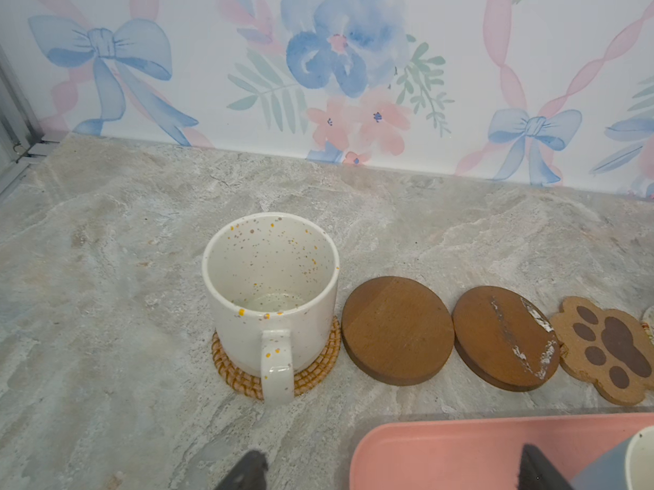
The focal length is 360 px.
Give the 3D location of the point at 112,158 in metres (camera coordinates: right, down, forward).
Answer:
(-0.249, -0.096, 0.483)

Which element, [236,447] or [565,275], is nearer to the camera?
[236,447]

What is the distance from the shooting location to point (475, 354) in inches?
12.08

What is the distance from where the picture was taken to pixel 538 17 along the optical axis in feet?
1.35

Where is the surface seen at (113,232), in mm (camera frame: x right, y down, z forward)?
(-207, -11, 400)

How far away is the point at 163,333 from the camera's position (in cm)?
32.5

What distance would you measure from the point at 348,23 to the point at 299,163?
17.1 centimetres

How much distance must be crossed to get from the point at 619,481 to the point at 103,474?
31.0cm

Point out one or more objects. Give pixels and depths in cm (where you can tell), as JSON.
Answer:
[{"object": "tan rattan coaster", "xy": [321, 362]}, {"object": "speckled cream mug", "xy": [271, 290], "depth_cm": 33.2}]

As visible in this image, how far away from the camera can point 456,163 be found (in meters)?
0.54

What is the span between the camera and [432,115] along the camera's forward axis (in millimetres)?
497

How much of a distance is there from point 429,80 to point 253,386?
406mm

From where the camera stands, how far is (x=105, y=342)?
318mm

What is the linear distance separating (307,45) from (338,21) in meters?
0.05

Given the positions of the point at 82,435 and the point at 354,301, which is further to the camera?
the point at 354,301

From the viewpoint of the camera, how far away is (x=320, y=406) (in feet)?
0.93

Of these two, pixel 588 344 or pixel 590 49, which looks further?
pixel 590 49

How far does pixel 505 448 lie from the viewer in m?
0.26
